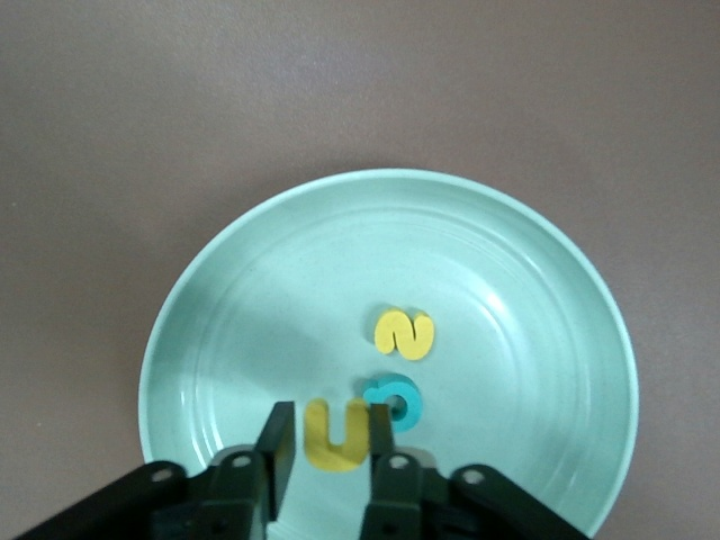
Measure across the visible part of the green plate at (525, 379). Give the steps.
True span ≈ 18.8 cm
Edge pixels: (145, 358), (631, 350)
Span in the image = √((631 − 145)² + (358 − 350)²) = 486 px
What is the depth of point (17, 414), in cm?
19.9
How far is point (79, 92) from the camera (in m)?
0.180
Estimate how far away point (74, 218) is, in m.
0.187
